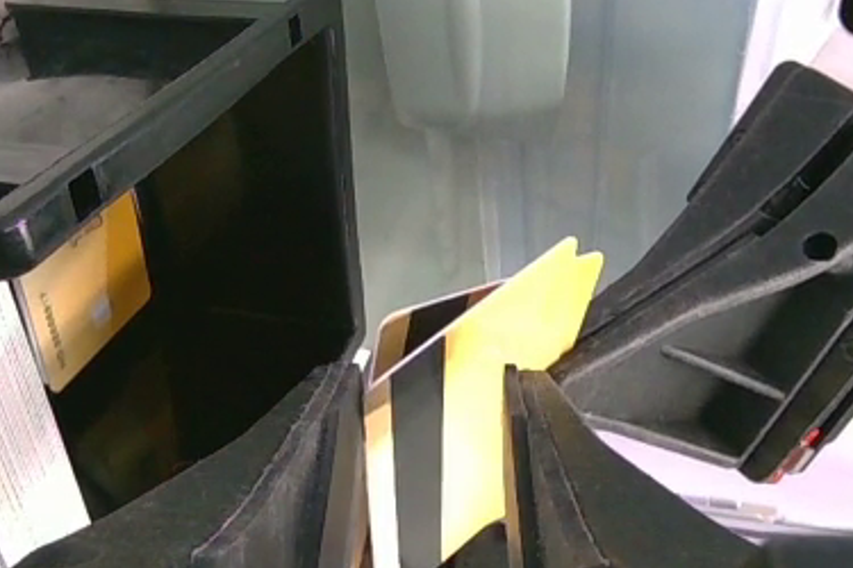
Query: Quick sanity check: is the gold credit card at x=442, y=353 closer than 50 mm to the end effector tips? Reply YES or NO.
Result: YES
